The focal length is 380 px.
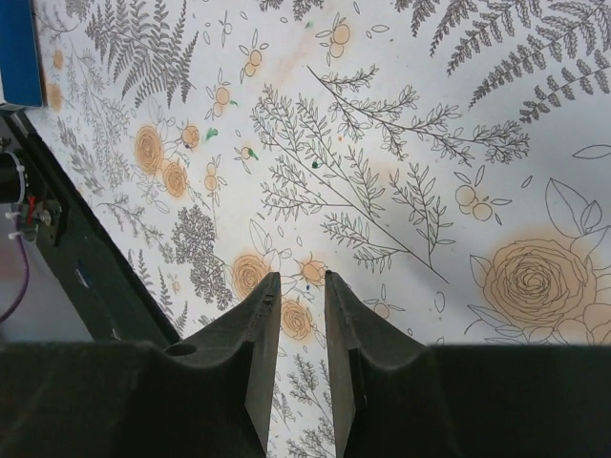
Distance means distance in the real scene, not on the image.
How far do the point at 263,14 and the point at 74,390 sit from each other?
239 millimetres

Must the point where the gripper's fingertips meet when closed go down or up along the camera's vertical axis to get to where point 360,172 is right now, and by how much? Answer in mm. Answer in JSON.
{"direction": "up", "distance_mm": 52}

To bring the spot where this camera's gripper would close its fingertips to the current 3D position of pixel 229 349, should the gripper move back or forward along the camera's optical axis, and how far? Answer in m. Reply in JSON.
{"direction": "back", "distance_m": 0.073}

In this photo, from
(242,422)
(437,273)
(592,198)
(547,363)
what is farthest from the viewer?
(437,273)

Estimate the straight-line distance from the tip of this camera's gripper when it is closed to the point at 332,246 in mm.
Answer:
74

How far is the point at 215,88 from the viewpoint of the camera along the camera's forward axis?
255 mm

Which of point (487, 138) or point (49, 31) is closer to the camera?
point (487, 138)

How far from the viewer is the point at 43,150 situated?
0.44m

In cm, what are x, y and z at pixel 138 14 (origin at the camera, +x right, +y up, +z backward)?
(-13.1, 17.1, -29.1)

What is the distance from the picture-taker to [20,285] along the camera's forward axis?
561 millimetres

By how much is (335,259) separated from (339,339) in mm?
128

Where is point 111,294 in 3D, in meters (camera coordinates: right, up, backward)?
(-0.208, -0.065, -0.397)

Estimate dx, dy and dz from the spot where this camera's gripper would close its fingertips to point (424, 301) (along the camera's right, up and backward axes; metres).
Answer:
(0.062, -0.016, -0.044)

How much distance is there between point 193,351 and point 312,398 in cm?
19.8

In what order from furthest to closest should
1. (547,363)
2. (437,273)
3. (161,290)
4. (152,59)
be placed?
(161,290) > (152,59) > (437,273) > (547,363)

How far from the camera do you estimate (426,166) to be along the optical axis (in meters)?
0.18

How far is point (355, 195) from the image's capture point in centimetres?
20.6

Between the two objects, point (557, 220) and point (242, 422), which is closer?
point (242, 422)

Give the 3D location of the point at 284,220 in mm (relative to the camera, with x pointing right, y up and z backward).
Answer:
(-14, 8, -238)

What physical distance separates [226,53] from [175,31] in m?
0.06

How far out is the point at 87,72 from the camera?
1.144 feet

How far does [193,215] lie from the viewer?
0.29 metres

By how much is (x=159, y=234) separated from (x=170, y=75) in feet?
0.42

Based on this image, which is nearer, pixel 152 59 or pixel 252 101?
pixel 252 101

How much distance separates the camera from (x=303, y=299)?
0.24 metres

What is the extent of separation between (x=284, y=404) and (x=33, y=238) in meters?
0.44

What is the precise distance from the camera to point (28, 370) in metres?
0.03
